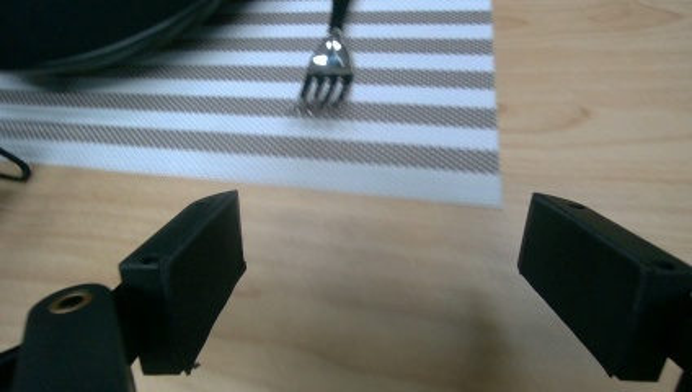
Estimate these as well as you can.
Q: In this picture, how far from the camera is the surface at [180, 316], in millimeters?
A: 67 mm
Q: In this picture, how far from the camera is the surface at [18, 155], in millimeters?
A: 181 mm
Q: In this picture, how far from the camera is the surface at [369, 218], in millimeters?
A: 138 mm
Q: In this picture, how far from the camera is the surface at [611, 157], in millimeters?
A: 137 mm
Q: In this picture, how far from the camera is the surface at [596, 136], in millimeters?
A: 142 mm
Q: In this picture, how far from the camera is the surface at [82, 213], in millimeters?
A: 158 mm
